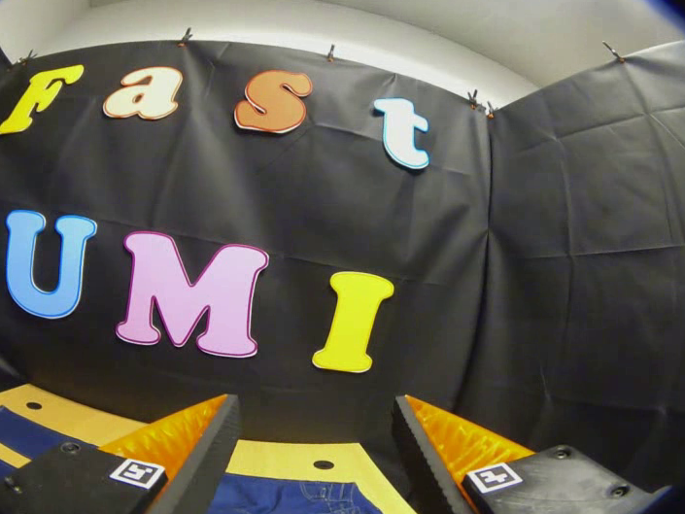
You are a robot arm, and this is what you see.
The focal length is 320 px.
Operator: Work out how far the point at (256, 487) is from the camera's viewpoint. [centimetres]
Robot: 45.3 centimeters
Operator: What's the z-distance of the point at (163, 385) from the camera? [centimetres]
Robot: 64.1 centimeters
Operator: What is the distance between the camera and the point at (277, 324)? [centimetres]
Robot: 72.8 centimeters
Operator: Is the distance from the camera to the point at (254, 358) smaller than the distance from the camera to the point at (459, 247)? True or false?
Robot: True
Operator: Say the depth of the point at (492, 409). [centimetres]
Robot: 70.1 centimeters
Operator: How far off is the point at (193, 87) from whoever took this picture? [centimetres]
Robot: 71.7 centimeters
